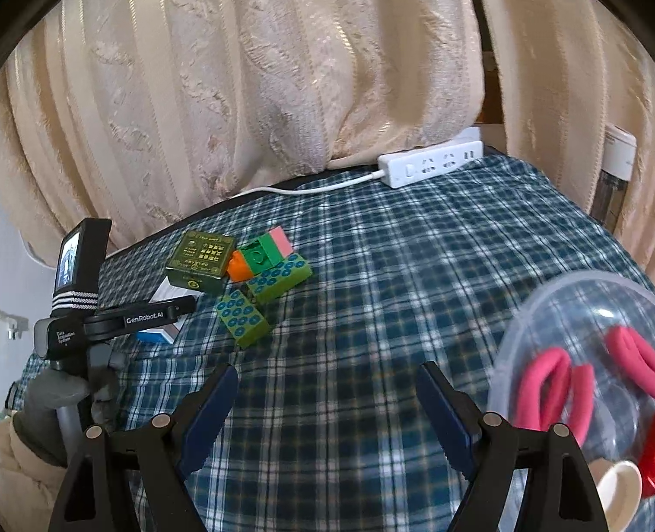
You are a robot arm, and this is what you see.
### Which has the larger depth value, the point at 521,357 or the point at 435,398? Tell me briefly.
The point at 521,357.

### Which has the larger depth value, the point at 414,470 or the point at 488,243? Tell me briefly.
The point at 488,243.

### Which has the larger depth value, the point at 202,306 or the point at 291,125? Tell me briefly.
The point at 291,125.

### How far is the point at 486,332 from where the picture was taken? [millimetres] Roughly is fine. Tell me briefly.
It's about 162 mm away.

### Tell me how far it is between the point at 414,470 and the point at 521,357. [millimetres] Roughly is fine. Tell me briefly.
Best guess: 94 mm.

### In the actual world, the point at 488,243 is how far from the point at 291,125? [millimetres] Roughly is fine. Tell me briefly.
Straight line: 299 mm.

